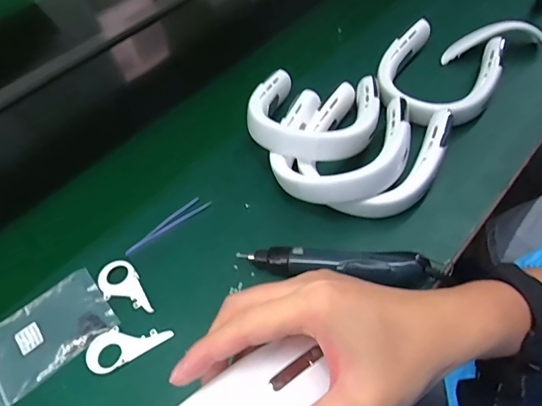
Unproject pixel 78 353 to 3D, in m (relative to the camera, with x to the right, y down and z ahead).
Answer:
(-0.223, 0.175, 0.502)

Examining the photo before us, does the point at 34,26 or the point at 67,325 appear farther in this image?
the point at 34,26

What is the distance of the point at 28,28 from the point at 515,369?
5.308 feet

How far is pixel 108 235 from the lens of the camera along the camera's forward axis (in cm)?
59.6

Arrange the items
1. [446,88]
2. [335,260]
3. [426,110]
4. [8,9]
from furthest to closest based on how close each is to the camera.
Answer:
[8,9], [446,88], [426,110], [335,260]

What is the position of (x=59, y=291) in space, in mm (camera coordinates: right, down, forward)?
(-270, 113, 553)

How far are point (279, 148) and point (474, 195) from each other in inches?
11.02

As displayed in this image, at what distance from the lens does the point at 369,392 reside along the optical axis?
20.5 centimetres

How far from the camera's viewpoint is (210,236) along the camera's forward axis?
0.585m

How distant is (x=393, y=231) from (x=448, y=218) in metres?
0.077

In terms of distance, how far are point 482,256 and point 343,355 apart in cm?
77.7

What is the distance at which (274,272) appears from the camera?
1.720 ft

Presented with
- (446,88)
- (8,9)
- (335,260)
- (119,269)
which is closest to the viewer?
(335,260)

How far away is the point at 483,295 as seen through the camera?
250 millimetres

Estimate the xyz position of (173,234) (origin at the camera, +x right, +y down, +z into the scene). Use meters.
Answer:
(-0.134, 0.043, 0.587)

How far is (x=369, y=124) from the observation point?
1.879 feet

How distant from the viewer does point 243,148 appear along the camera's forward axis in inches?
23.87

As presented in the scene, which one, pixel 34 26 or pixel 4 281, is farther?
pixel 34 26

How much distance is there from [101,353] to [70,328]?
56 mm

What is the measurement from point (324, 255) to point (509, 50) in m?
0.651

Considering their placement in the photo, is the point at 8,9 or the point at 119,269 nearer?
the point at 119,269

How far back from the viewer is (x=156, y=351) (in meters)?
0.489

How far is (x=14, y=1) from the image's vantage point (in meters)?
1.314
